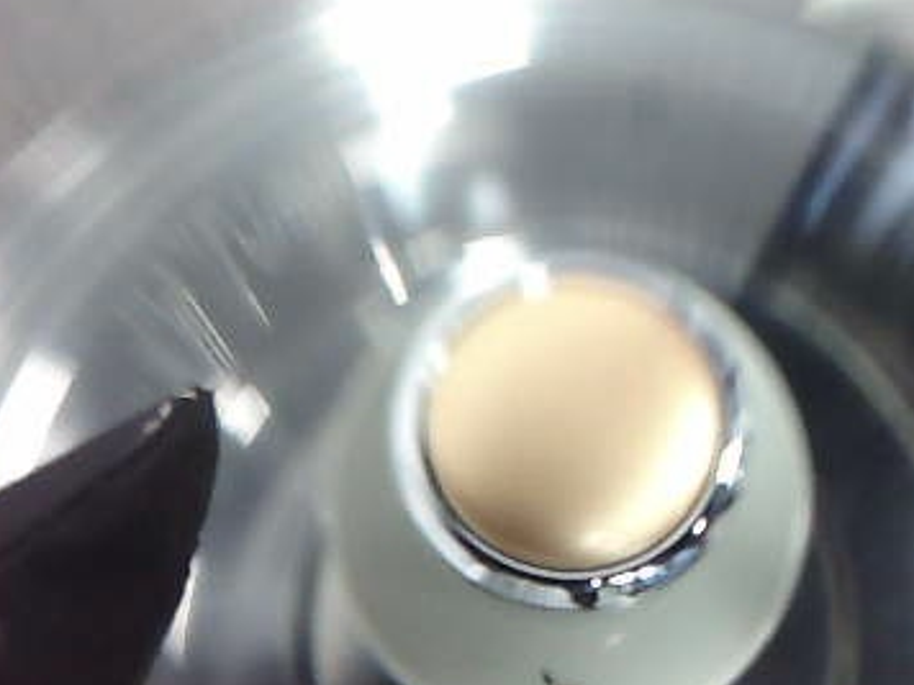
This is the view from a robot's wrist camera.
How far ahead of the fingertips is the knob @ 578,427, measured along the gripper's pointing direction (centimetres)? Reply in plain English.
1.4cm in the pointing direction.
To line the hand up with the knob @ 578,427, how far left or right, and how far up or down (centimetres)? Reply in plain English.
About 0.3cm to the left and 1.0cm down.
